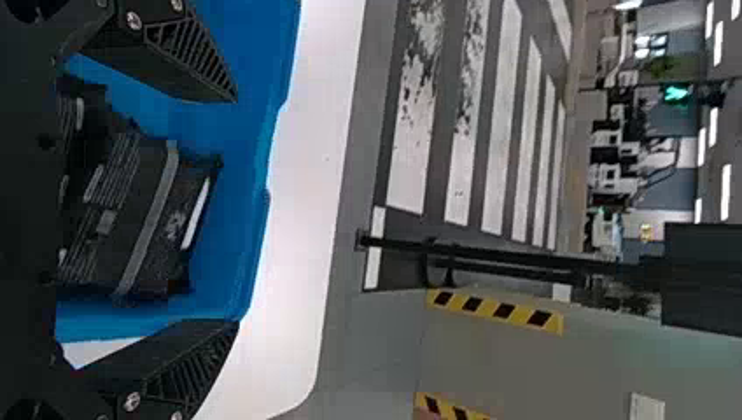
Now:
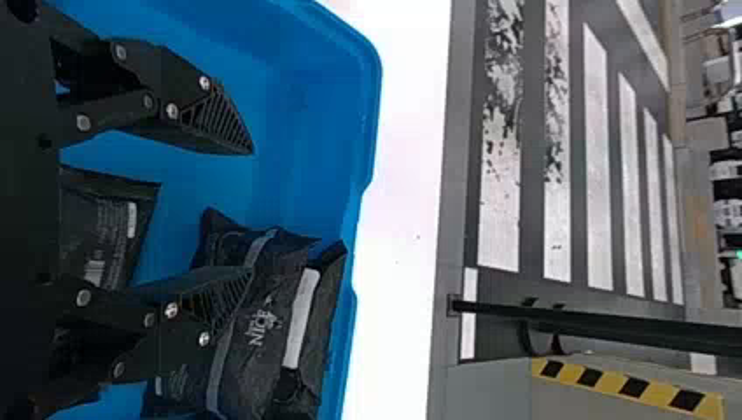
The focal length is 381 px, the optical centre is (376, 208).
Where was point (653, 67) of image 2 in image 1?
[560, 37]
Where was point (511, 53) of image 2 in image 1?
[436, 1]
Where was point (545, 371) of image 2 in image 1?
[437, 300]
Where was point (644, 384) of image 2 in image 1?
[512, 307]
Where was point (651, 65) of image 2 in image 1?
[558, 35]
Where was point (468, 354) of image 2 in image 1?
[371, 284]
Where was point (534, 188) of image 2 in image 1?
[444, 137]
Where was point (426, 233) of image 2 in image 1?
[334, 158]
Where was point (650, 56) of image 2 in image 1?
[558, 26]
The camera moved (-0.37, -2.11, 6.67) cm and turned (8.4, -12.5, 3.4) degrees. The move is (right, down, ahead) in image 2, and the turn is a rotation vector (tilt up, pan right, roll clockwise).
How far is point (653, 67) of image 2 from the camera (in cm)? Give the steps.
In image 1: (560, 37)
Lens distortion: small
Corrected for the turn = (560, 37) rotated by (-8.4, 12.5, -3.4) degrees = (651, 69)
Shift in x = 651 − 653 = -2 px, too small to triangulate
Depth ≈ 504.7 cm
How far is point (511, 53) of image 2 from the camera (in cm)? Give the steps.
In image 1: (436, 1)
Lens distortion: small
Corrected for the turn = (436, 1) rotated by (-8.4, 12.5, -3.4) degrees = (507, 54)
Shift in x = 507 − 511 = -4 px, too small to triangulate
Depth ≈ 232.5 cm
